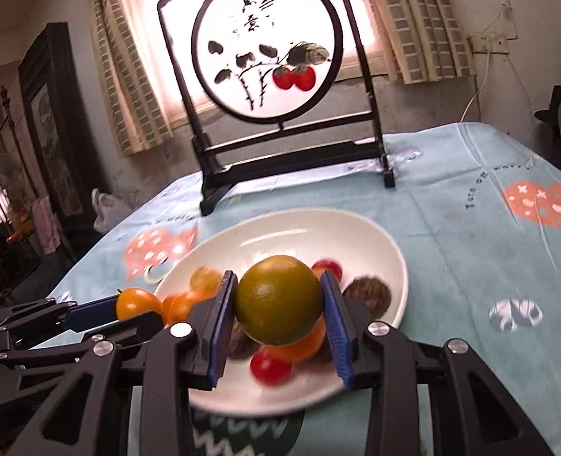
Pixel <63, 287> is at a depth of 38.6 cm.
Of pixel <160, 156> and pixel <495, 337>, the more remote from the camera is pixel <160, 156>.
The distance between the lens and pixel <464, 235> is 24.3 cm.
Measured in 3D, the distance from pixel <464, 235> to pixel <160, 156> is 139.7 cm.
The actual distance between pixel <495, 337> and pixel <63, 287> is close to 62.0 cm.
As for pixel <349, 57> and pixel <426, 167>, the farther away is pixel <349, 57>.
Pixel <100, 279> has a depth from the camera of 38.9 cm.
